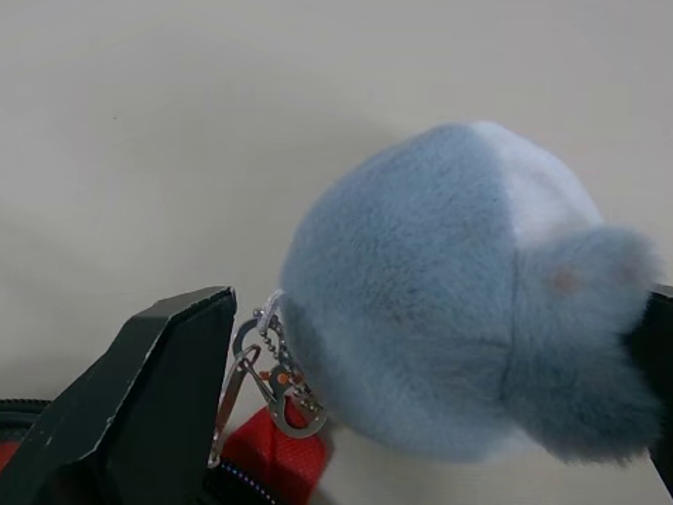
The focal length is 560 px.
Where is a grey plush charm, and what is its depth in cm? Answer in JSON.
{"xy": [458, 290], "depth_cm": 8.7}
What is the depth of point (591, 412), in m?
0.081
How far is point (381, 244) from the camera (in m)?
0.093
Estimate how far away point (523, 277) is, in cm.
8.6
